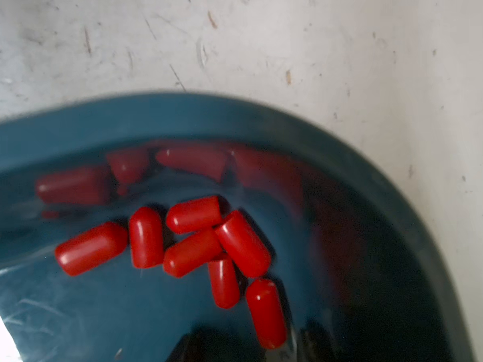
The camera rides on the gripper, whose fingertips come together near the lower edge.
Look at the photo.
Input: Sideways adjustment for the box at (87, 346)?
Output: I'd say 5 cm to the left.
